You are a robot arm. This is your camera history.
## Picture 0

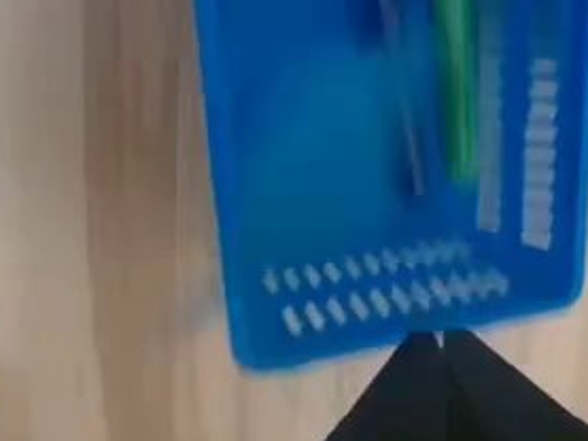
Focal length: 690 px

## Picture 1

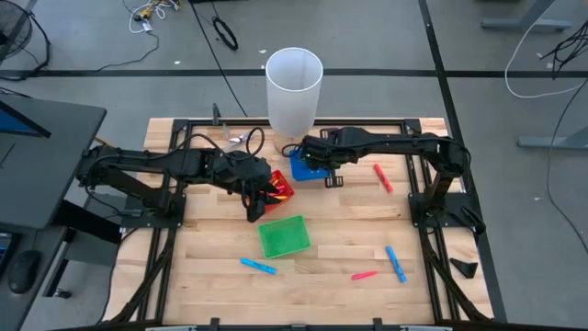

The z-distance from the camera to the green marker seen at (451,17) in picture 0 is 0.229 metres.
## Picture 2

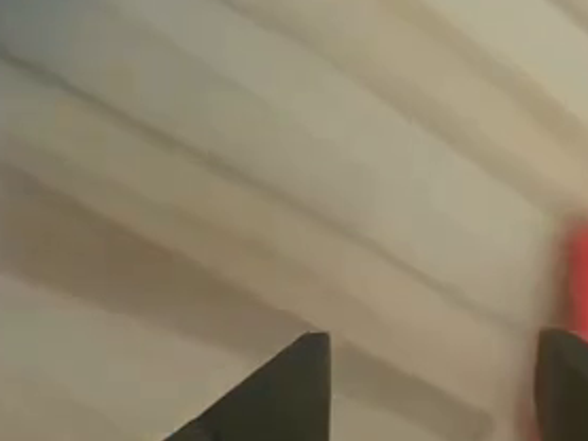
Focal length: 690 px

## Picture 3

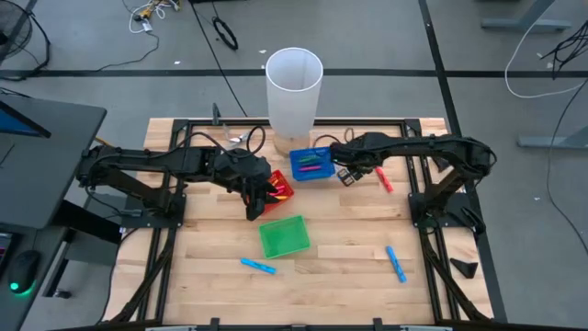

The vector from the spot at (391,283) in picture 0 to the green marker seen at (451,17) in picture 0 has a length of 0.091 metres.
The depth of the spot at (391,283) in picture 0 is 0.226 metres.
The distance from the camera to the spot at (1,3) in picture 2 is 0.172 metres.
